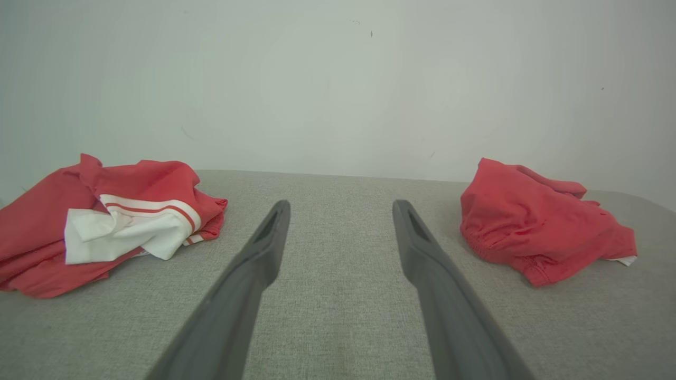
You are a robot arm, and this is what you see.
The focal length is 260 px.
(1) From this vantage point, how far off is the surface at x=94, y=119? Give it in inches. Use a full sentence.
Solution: From the lens, the surface at x=94, y=119 is about 22 inches away.
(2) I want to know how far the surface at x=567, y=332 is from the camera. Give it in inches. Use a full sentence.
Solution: Measured from the camera, the surface at x=567, y=332 is 8 inches away.
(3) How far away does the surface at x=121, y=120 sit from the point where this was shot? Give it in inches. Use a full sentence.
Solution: The surface at x=121, y=120 sits 22 inches from the camera.
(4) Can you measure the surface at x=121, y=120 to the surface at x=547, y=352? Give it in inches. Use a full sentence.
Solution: The 3D distance between the surface at x=121, y=120 and the surface at x=547, y=352 comes to 32 inches.
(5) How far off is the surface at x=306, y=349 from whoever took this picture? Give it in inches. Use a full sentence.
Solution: The surface at x=306, y=349 is at a depth of 7 inches.
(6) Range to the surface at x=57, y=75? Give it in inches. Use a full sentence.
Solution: The surface at x=57, y=75 lies at roughly 20 inches from the camera.
